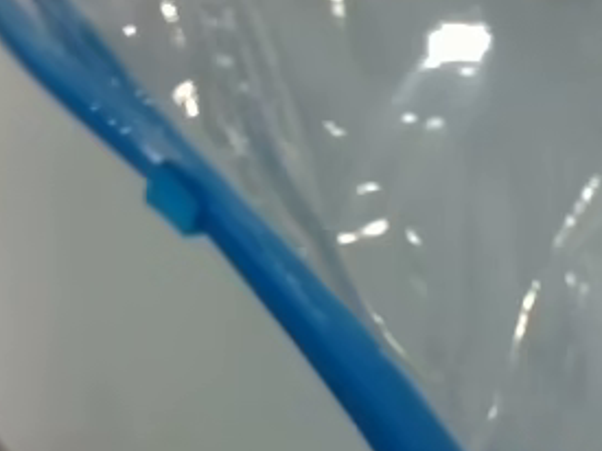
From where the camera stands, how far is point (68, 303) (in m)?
0.38

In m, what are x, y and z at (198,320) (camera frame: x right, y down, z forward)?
(-0.024, 0.022, 0.314)

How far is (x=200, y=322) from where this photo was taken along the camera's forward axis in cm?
31.3

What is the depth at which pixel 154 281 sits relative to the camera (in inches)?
12.99

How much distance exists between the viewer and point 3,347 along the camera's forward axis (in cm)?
44.4

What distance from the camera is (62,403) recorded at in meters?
0.41

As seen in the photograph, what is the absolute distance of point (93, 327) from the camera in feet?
1.22

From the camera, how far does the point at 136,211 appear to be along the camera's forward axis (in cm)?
33.0

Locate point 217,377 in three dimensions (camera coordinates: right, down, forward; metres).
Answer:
(-0.019, 0.036, 0.311)

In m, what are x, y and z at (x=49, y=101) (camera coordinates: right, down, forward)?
(-0.067, -0.033, 0.366)

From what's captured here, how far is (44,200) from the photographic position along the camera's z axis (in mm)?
384

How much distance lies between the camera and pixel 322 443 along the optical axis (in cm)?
27.3
